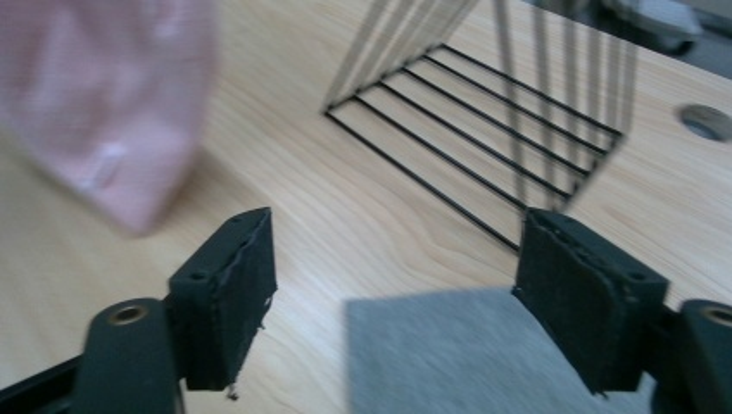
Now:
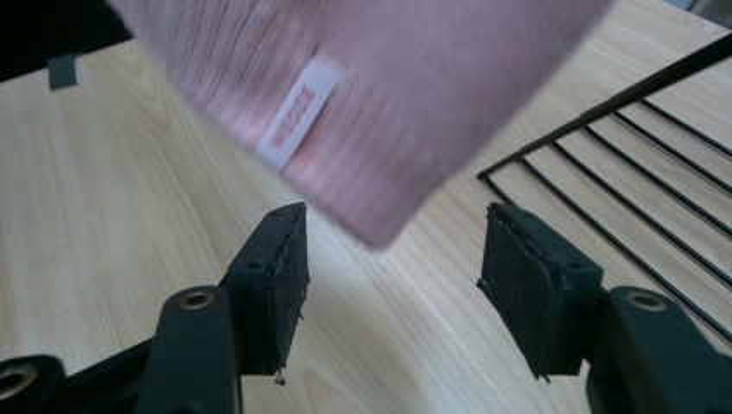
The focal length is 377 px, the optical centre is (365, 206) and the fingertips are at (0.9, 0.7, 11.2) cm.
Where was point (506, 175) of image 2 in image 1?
[350, 113]
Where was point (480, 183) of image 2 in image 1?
[328, 121]
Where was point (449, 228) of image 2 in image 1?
[307, 159]
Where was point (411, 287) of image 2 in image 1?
[266, 195]
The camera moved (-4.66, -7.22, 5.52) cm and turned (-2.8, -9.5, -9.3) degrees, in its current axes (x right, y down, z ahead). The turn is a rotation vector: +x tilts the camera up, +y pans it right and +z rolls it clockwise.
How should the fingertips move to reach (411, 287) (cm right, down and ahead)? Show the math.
Match in image 1: (266, 195)
Lens distortion: small
With the camera's turn undone = (266, 195) rotated by (2.8, 9.5, 9.3) degrees = (335, 167)
Parallax in y = 167 - 287 = -120 px
Pixels from centre = 167 - 206 = -39 px
Depth = (focal length * move down - pixels from centre * move ahead) / parallax = (377 * (-7.22) - (-39) * 5.52) / (-120) = (-2721.94 - (-215.28)) / (-120) = -2506.66 / (-120) = 20.9 cm
Right of the camera = (x - centre x) * depth / focal length = (411 - 365) * 20.9 / 377 = 2.6 cm
Down from the camera = (y - centre y) * depth / focal length = (287 - 206) * 20.9 / 377 = 4.5 cm
Offset = (right, down, depth) - fingertips = (2.6, 4.5, 20.9) - (0.9, 0.7, 11.2) = (1.7, 3.8, 9.7) cm
If I closed now, would that point be between the fingertips? no
